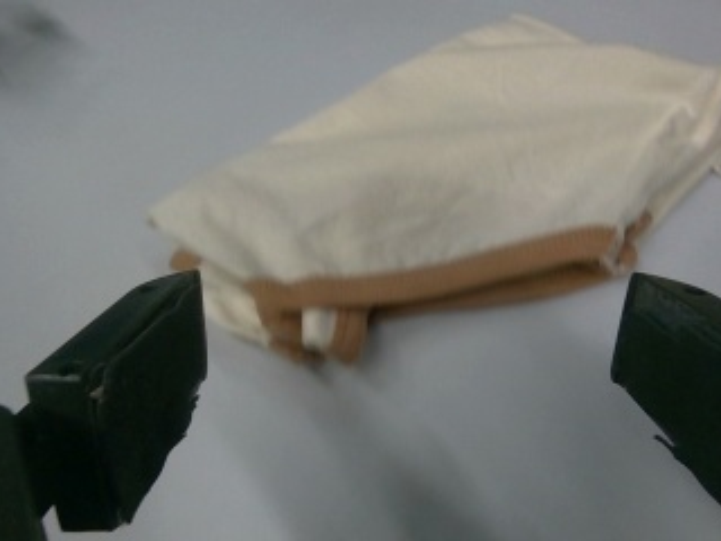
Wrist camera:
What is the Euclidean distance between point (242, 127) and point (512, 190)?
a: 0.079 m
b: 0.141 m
b
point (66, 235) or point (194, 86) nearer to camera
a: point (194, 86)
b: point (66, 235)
b
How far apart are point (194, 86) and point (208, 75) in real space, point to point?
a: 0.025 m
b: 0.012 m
b
